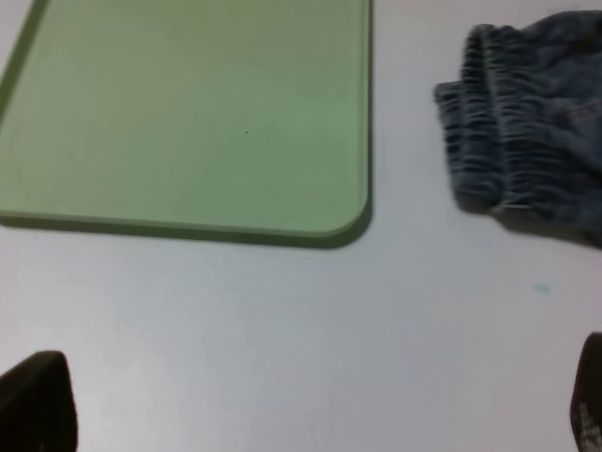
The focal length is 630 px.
The waistband @ (x=502, y=137) is how far from pixel (x=273, y=7)? Say it as you would aloud.

Two hundred nineteen millimetres

Need depth of pixel (x=420, y=372) from the camera. Say it as you would aloud.

Three hundred sixty-two millimetres

how far away is the waistband @ (x=502, y=137) from the camera in this shot
Say it as you would aloud.

Four hundred one millimetres

I need to know if pixel (x=308, y=444) is closer than 250 millimetres to the camera.

Nope

How far is it from pixel (x=547, y=319) over to pixel (x=172, y=355)? Say it as you would aloud.

Two hundred twenty-three millimetres

Say which is more distant from the camera: pixel (x=273, y=7) or pixel (x=172, y=355).

Pixel (x=273, y=7)

Distance from pixel (x=420, y=372) to pixel (x=124, y=342)? Say it as you would aloud.

One hundred seventy-one millimetres

